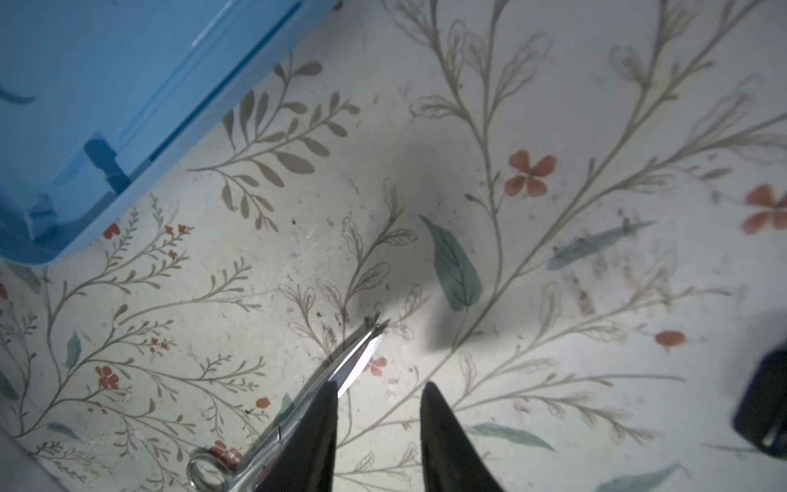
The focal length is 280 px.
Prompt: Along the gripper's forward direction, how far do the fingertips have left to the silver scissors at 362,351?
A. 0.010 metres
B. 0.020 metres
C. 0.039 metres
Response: B

